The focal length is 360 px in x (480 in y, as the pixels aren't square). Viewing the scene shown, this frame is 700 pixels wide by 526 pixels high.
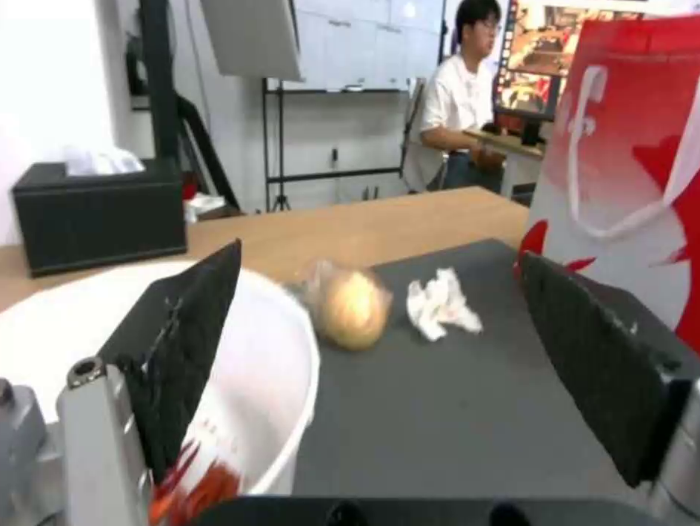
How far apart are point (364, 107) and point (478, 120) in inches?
51.38

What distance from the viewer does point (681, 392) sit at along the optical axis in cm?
7.1

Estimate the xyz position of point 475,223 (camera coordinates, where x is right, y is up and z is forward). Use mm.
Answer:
(261, 61, 751)

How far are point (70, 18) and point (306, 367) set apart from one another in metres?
0.601

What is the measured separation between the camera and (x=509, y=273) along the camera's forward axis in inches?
21.47

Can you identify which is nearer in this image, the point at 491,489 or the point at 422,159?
the point at 491,489

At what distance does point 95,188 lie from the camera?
0.497 metres

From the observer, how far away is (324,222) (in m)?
0.715

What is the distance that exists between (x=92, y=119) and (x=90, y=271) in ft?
0.662

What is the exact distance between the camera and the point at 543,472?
28.3 cm

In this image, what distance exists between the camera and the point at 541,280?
0.110 metres

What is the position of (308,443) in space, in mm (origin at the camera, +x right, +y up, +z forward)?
(-35, -115, 307)

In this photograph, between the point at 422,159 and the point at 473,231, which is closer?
the point at 473,231

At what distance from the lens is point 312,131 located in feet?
10.265

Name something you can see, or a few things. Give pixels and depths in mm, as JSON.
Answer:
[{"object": "bowl", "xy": [269, 387], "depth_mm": 281}]

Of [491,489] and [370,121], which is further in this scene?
[370,121]

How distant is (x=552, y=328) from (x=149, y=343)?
4.22 inches

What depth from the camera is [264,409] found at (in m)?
0.281
